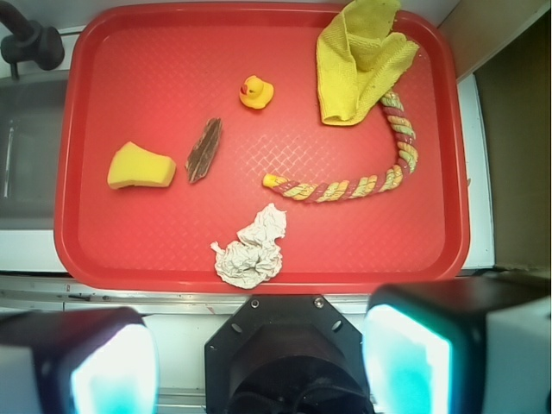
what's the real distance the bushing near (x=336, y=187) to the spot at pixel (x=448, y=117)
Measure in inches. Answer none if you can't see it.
none
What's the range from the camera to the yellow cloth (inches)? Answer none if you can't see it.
Roughly 11.2 inches from the viewpoint.
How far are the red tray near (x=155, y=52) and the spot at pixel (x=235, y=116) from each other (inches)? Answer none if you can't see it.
That's roughly 4.4 inches.
